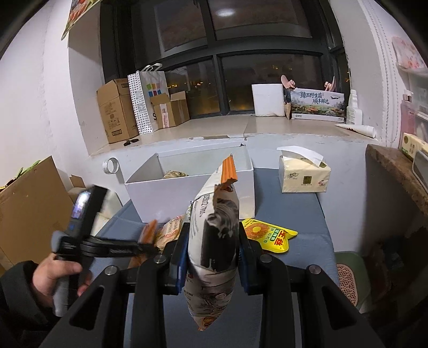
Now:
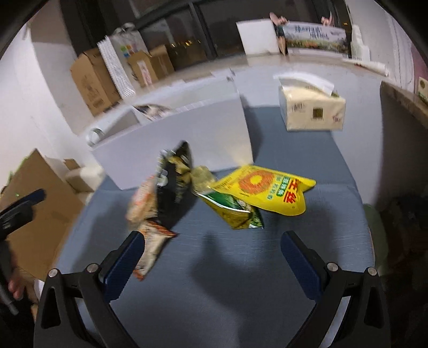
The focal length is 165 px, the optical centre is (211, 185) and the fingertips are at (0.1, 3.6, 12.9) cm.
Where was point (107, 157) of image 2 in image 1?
[137, 194]
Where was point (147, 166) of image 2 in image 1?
[172, 208]
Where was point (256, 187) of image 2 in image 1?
[256, 234]
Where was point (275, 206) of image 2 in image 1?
[268, 247]
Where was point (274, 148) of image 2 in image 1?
[270, 206]
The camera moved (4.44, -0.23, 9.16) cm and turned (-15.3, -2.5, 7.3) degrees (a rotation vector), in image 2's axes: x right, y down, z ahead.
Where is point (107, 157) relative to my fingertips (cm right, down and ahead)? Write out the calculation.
Match in image 1: (137, 194)
Lens distortion: too large to triangulate
Estimated depth ≈ 26.1 cm
Right of the camera ≈ -19.4 cm
Down from the camera ≈ -5.1 cm
Offset = (right, down, depth) - fingertips = (-19.4, -5.1, 26.1) - (0.1, 3.6, 12.9) = (-19.5, -8.7, 13.2) cm
Would the fingertips close on that exact spot? no
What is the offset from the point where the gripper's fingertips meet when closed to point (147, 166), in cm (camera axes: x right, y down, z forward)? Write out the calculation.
Match in image 1: (172, 208)
Lens distortion: too large to triangulate
Estimated depth ≈ 27.4 cm
Right of the camera ≈ -11.2 cm
Down from the camera ≈ -3.2 cm
Offset = (right, down, depth) - fingertips = (-11.2, -3.2, 27.4) - (0.1, 3.6, 12.9) = (-11.3, -6.8, 14.5) cm
Would the fingertips close on that exact spot? no
